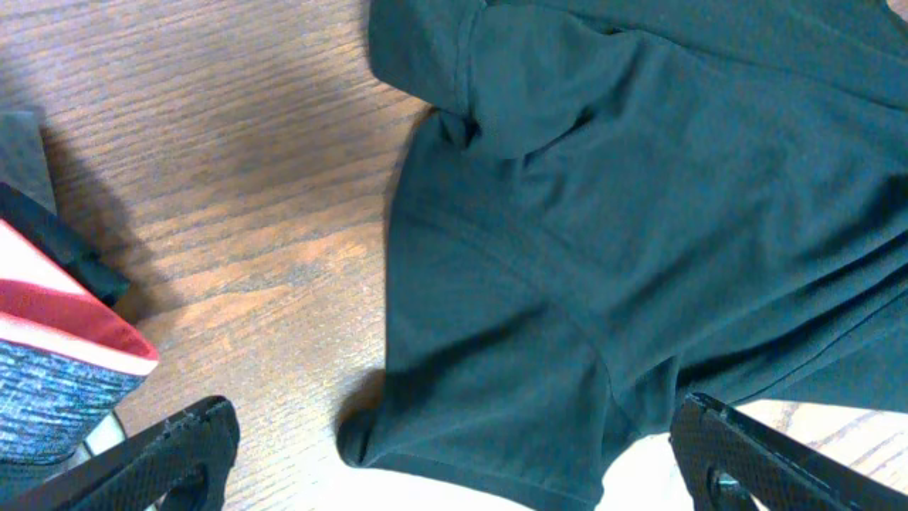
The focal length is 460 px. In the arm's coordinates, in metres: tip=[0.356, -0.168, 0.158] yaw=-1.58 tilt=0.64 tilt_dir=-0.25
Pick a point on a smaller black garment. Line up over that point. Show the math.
Smaller black garment: at (33, 220)
Spot straight below the gripper: (401, 362)
Offset right in the image ~ -0.154 m
Offset up in the image ~ 0.061 m
Image right, in the arm's axes = (cos(yaw), sin(yaw)) = (cos(-1.58), sin(-1.58)) = (-0.009, -1.000)
Image up, in the arm's axes = (-sin(yaw), cos(yaw)) = (1.000, -0.009)
Move = offset right * image right + offset up * image up = -0.154 * (-0.009, -1.000) + 0.061 * (1.000, -0.009) = (0.062, 0.153) m
Target = tip + move = (0.356, -0.168) + (0.062, 0.153) = (0.418, -0.015) m
Distance to move = sqrt(0.062**2 + 0.153**2) = 0.165 m
Lined up already (within 0.02 m)? 0.165 >= 0.02, so no
